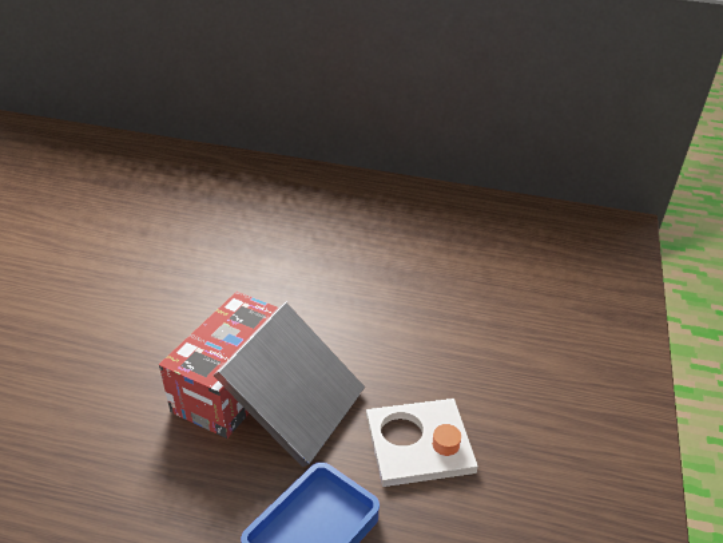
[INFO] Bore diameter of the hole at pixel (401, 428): 0.046 m
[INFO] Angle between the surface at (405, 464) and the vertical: 90 degrees
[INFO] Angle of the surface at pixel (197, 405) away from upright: 0 degrees
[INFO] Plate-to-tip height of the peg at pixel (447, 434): 0.015 m
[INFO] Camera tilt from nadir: 51 degrees
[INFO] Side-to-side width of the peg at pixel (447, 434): 0.029 m
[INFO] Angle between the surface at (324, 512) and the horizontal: 0 degrees
